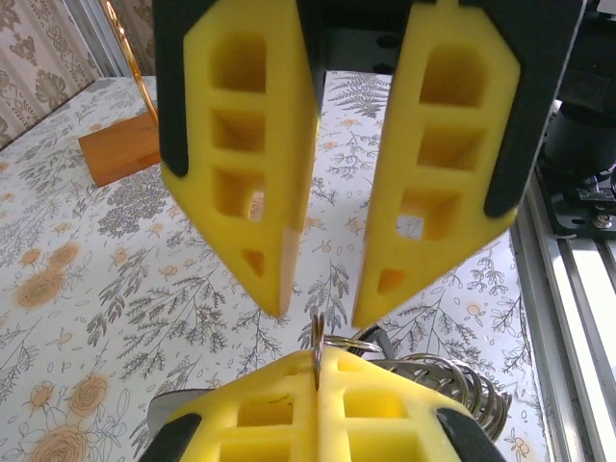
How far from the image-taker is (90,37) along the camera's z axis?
716 mm

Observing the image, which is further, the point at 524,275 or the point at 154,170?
the point at 154,170

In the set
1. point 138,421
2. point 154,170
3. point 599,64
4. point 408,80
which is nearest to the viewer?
point 408,80

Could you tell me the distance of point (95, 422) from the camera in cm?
26.3

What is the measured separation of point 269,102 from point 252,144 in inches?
0.67

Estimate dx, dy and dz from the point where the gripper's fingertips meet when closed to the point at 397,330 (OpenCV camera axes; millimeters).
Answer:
(63, 41, 191)

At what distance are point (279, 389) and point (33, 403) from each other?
1.002 feet

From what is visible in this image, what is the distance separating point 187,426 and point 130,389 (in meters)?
0.260

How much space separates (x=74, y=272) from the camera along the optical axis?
0.369 meters

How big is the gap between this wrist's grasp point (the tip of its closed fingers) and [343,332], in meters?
0.202

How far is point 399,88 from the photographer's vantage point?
6.5 centimetres

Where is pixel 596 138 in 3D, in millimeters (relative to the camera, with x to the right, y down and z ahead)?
(255, -84, 332)

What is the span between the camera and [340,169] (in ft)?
1.425

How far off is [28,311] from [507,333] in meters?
0.411

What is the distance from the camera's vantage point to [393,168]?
6.8cm

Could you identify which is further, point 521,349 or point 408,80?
point 521,349

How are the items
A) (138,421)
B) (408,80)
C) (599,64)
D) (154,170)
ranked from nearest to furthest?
(408,80) < (138,421) < (599,64) < (154,170)

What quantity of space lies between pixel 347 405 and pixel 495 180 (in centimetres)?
5.0

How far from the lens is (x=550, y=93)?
0.062 meters

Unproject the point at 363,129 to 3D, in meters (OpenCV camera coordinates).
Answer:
(0.068, -0.134, 0.490)

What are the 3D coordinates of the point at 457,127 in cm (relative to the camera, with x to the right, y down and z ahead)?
(2.6, -1.8, 6.5)

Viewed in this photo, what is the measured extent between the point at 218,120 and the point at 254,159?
0.035 ft

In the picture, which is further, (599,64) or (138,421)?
(599,64)

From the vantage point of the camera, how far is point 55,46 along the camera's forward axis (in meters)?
0.661

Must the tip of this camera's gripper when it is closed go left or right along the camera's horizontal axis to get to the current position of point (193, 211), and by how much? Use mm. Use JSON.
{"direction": "left", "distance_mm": 25}

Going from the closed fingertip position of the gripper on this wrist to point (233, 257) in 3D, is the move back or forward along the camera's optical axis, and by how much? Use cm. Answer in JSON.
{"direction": "back", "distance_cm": 1.7}

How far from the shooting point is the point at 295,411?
65 millimetres
